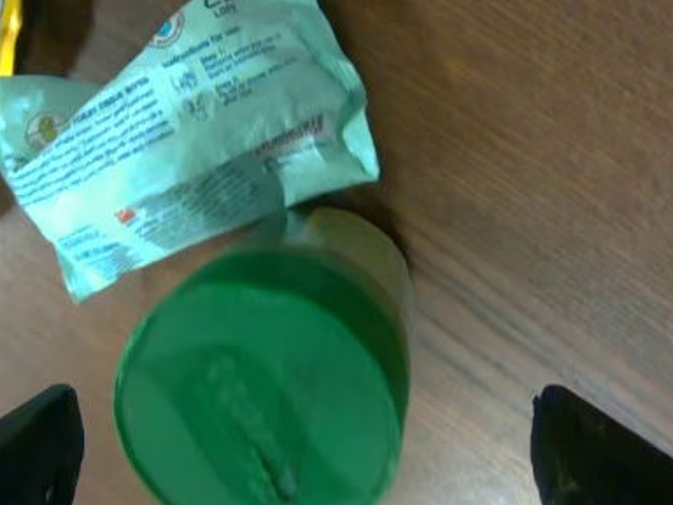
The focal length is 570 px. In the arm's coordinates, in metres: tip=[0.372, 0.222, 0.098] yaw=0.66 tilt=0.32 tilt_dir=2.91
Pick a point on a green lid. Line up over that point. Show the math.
Green lid: at (262, 377)
Where the gripper would land: (321, 360)
Error right in the picture ~ -0.013 m
Error up in the picture ~ -0.005 m
Picture right, in the arm's axes = (cos(yaw), sin(yaw)) = (cos(0.66), sin(0.66)) = (0.790, 0.613)
Picture up, in the arm's axes = (-sin(yaw), cos(yaw)) = (-0.613, 0.790)
Move = error right * picture right + error up * picture up = -0.013 * (0.790, 0.613) + (-0.005) * (-0.613, 0.790) = (-0.007, -0.012) m
New position = tip + move = (0.372, 0.222) + (-0.007, -0.012) = (0.365, 0.210) m
Distance to move = sqrt((-0.007)**2 + (-0.012)**2) = 0.014 m
Lined up before the move (within 0.02 m)? 0.014 < 0.02, so yes
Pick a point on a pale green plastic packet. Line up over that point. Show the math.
Pale green plastic packet: at (149, 160)
Where the gripper would land: (321, 360)
Error right in the picture ~ -0.055 m
Error up in the picture ~ 0.037 m
Picture right, in the arm's axes = (cos(yaw), sin(yaw)) = (cos(0.66), sin(0.66)) = (0.790, 0.613)
Picture up, in the arm's axes = (-sin(yaw), cos(yaw)) = (-0.613, 0.790)
Move = error right * picture right + error up * picture up = -0.055 * (0.790, 0.613) + 0.037 * (-0.613, 0.790) = (-0.066, -0.004) m
New position = tip + move = (0.372, 0.222) + (-0.066, -0.004) = (0.306, 0.218) m
Distance to move = sqrt((-0.066)**2 + (-0.004)**2) = 0.066 m
Lined up before the move (within 0.02 m)? 0.066 >= 0.02, so no
